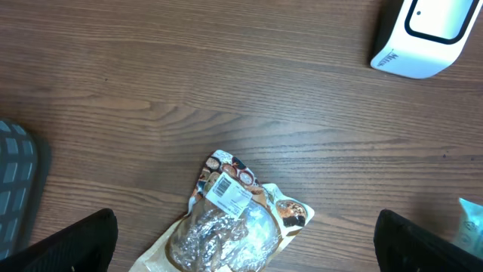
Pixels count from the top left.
- Along the viewing direction, how far away is the packet at (242, 222)? Give it in inches.
= 12.1
